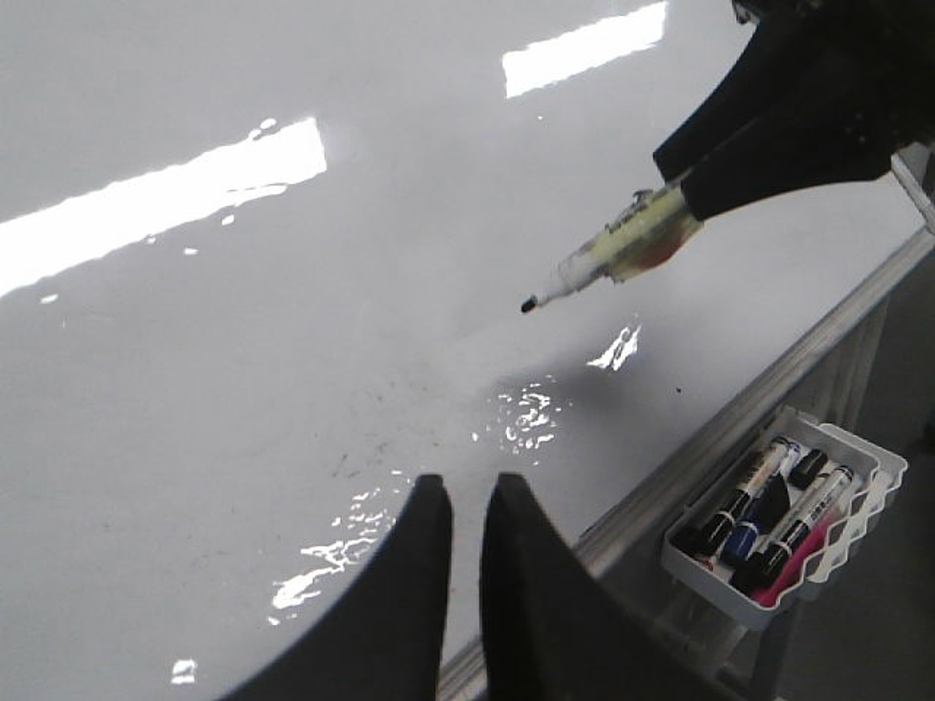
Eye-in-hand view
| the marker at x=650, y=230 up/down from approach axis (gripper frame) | up: 0.6cm |
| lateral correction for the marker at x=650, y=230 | right: 7.5cm |
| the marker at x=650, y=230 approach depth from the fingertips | 18.0cm |
